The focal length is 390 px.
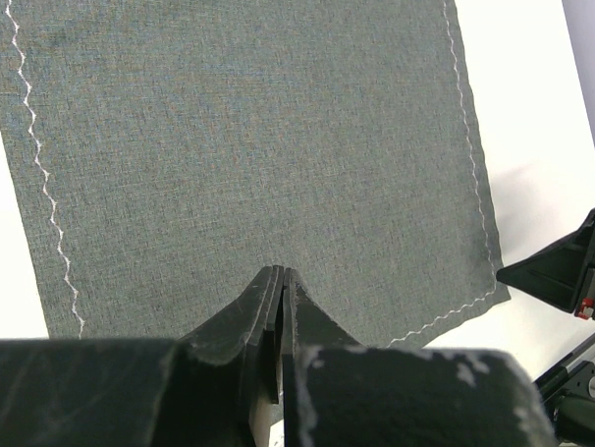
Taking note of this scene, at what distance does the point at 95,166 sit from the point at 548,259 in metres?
0.406

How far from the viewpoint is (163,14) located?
32.4 centimetres

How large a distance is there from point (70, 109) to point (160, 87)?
71 mm

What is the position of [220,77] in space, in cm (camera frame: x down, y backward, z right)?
(-13.0, -34.3, -6.9)

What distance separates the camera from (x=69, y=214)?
0.928 ft

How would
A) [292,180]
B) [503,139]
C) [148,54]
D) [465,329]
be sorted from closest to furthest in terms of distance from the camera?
1. [148,54]
2. [292,180]
3. [465,329]
4. [503,139]

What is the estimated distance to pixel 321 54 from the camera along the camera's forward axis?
39.3 centimetres

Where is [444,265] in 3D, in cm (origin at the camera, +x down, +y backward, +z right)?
(5.0, -45.0, 17.2)

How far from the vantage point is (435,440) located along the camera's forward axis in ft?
0.094

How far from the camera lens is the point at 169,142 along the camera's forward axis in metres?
0.319

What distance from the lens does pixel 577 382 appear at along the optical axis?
53.9 cm

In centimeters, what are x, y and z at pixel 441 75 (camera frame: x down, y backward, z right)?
(-18.1, -46.9, 17.5)

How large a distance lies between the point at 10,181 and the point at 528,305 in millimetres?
591

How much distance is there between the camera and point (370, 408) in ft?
0.099

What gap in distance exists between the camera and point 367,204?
1.331 ft

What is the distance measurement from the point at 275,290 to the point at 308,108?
11.72 inches

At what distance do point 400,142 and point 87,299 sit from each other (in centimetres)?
34.2

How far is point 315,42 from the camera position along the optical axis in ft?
1.281

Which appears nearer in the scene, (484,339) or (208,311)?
(208,311)

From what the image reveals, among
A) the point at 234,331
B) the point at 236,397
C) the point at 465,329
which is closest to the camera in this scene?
the point at 236,397

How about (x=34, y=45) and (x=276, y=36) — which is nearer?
(x=34, y=45)

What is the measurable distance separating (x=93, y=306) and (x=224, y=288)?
101 millimetres

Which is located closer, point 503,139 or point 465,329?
point 465,329
